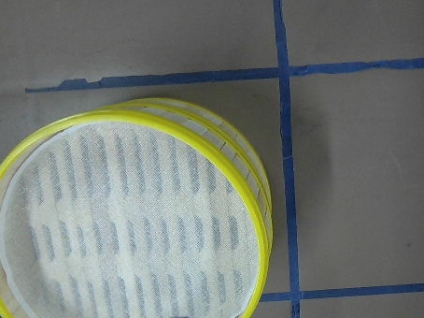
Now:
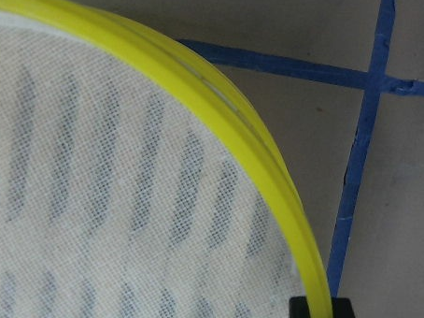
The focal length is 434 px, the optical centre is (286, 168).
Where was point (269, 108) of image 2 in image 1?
[225, 101]
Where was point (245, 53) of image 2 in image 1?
[204, 73]
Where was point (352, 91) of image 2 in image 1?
[271, 80]
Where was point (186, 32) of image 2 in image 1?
[169, 69]
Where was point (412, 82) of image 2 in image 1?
[306, 66]
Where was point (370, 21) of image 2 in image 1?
[271, 37]
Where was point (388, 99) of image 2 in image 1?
[294, 80]
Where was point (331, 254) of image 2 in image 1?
[285, 181]
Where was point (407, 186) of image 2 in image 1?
[322, 129]
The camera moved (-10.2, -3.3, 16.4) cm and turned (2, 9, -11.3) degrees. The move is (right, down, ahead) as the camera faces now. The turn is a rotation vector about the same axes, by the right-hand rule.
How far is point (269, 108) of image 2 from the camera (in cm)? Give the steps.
Same point in image 1: (225, 101)
Lens distortion: small
Without the rotation = (225, 101) rotated by (-2, -9, 11.3) degrees = (168, 97)
Parallax in x = 168 - 269 = -101 px
Pixels from centre = 168 - 286 = -118 px
Depth = (focal length * move right - pixels from centre * move ahead) / parallax = (434 * (-10.2) - (-118) * 16.4) / (-101) = (-4426.8 - (-1935.2)) / (-101) = -2491.6 / (-101) = 24.7 cm
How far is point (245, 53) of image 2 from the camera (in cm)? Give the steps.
Same point in image 1: (204, 73)
Lens distortion: small
Without the rotation = (204, 73) rotated by (-2, -9, 11.3) degrees = (152, 64)
Parallax in x = 152 - 245 = -93 px
Pixels from centre = 152 - 286 = -134 px
Depth = (focal length * move right - pixels from centre * move ahead) / parallax = (434 * (-10.2) - (-134) * 16.4) / (-93) = (-4426.8 - (-2197.6)) / (-93) = -2229.2 / (-93) = 24.0 cm
